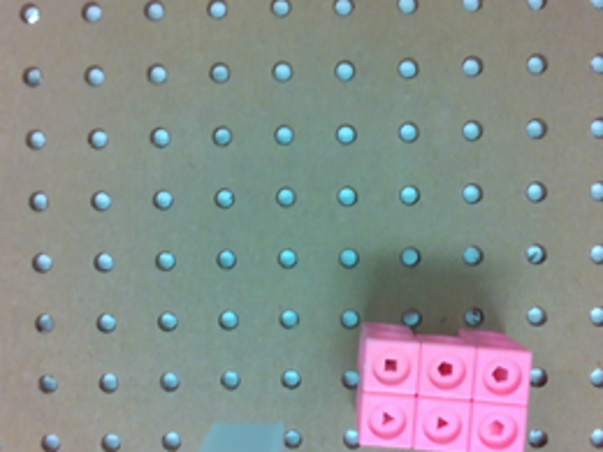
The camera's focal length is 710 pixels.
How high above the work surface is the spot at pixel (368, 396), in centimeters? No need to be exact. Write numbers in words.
Four centimetres
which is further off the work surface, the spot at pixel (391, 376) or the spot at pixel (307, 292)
The spot at pixel (391, 376)
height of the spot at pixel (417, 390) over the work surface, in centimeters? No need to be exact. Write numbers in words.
Four centimetres
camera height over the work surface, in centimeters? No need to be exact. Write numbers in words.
Twenty-nine centimetres
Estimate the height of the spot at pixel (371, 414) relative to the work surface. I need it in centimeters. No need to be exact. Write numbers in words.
Four centimetres
